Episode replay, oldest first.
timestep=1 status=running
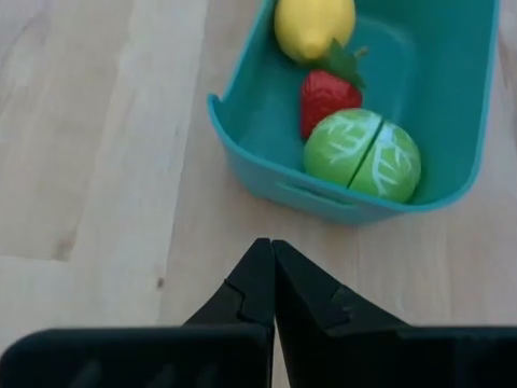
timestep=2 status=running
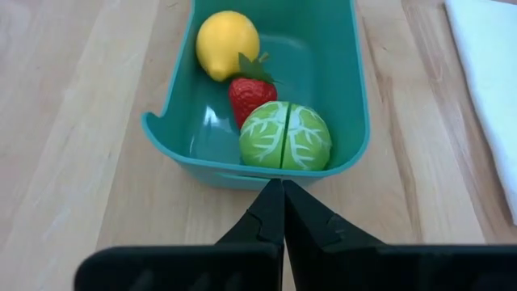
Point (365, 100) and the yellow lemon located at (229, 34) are nine centimetres apart.
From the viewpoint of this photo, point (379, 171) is eighteen centimetres away.
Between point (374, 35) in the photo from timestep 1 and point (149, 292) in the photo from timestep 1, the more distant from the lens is point (374, 35) in the photo from timestep 1.
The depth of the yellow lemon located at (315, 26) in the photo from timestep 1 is seventeen centimetres.
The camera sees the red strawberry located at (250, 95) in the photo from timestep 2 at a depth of sixteen centimetres.
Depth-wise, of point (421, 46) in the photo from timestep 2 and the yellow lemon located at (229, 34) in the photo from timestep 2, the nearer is the yellow lemon located at (229, 34) in the photo from timestep 2.
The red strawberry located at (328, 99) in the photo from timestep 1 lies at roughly seventeen centimetres from the camera.
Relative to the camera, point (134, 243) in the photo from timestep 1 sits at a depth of sixteen centimetres.
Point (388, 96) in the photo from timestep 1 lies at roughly twenty centimetres from the camera.
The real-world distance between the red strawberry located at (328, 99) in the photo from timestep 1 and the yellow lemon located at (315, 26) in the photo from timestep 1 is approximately four centimetres.
